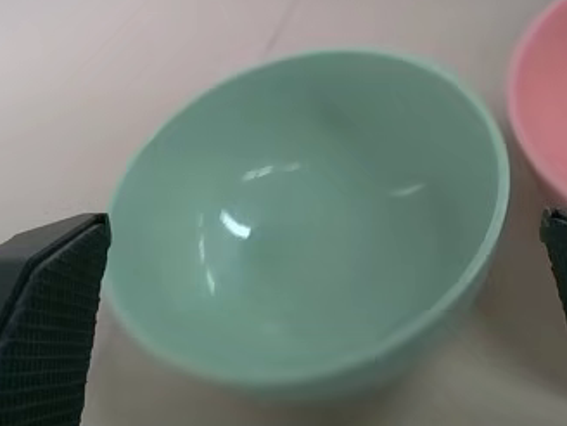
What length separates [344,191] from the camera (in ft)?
0.910

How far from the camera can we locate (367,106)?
26.3 cm

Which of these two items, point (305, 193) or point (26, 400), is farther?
point (305, 193)

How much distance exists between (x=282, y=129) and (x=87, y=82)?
184mm

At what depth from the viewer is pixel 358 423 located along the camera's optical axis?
0.228 m

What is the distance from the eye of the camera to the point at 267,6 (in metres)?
0.401

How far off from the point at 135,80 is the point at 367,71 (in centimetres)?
18.8

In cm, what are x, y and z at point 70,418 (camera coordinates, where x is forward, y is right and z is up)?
(8.4, -2.6, -2.5)

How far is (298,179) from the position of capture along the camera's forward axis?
0.941 feet

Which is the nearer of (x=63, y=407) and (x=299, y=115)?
(x=63, y=407)

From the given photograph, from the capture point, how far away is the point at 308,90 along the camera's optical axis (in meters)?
0.275

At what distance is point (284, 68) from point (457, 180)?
0.084 meters

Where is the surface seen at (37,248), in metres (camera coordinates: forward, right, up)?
(0.081, -0.029, -0.004)

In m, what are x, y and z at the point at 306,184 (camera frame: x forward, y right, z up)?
(0.285, 0.010, 0.012)

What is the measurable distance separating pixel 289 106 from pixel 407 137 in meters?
0.054

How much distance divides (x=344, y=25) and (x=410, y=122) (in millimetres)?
132

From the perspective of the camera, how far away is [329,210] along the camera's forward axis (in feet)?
0.910

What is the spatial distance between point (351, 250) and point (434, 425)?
7.3 centimetres

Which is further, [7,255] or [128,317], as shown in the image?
[128,317]

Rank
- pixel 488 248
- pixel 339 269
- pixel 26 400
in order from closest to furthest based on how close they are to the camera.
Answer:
pixel 26 400 < pixel 488 248 < pixel 339 269

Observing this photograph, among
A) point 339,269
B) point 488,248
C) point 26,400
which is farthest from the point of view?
point 339,269

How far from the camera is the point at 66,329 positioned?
8.3cm

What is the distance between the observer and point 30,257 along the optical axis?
0.254 feet
